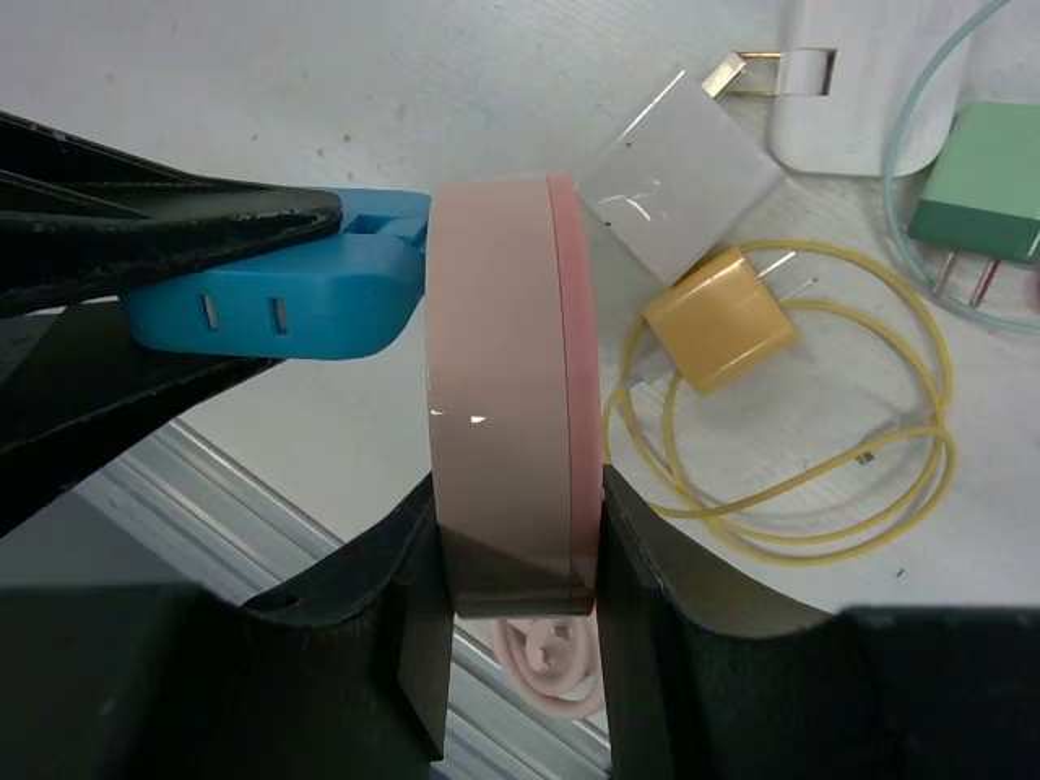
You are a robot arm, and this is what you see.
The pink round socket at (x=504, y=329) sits 10.4 cm from the camera.
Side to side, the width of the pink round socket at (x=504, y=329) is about 2.7 cm.
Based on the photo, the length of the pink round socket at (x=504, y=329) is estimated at 8.4 cm.
